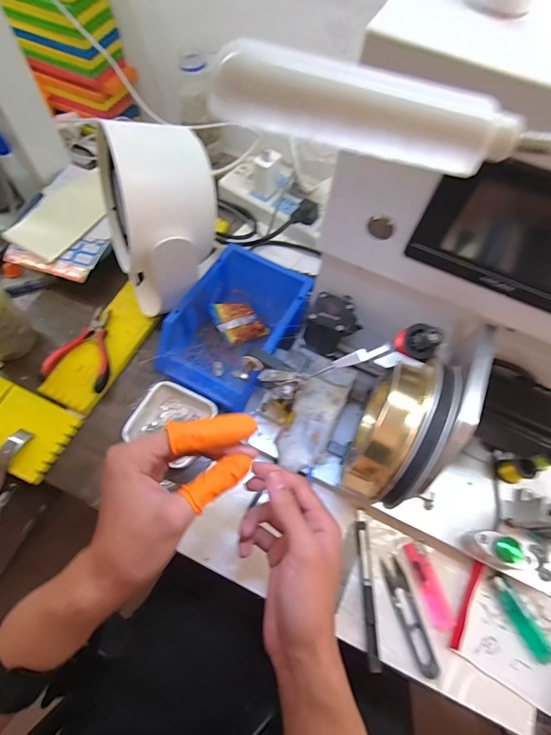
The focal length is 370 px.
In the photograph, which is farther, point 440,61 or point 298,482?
point 298,482

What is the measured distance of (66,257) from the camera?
490mm

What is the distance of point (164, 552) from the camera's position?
0.233 meters

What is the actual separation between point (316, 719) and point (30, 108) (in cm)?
70.4

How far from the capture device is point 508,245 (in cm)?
31.1

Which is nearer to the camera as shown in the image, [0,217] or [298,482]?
[298,482]

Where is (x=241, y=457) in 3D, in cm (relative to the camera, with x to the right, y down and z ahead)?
(-2.4, 6.5, 26.4)

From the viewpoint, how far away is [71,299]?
0.502 metres

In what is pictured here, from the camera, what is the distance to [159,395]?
16.80 inches

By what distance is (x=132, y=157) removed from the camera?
13.00 inches

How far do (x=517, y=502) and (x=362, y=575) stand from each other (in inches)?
7.39

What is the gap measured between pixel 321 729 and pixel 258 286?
17.36 inches

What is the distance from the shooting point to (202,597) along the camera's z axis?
0.442 m

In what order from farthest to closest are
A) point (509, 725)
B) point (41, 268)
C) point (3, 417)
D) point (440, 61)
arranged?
point (41, 268) → point (3, 417) → point (509, 725) → point (440, 61)

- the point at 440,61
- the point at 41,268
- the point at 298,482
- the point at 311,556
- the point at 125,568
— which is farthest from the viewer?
the point at 41,268

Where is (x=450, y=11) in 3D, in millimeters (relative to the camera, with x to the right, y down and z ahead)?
(93, -190, 196)

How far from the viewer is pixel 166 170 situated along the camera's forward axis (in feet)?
1.165

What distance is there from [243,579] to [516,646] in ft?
0.905

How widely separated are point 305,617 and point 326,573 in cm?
3.1

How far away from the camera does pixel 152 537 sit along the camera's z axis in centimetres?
22.2

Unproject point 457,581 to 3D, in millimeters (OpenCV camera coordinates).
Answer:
(191, 225, 386)

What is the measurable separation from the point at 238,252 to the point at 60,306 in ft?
0.835
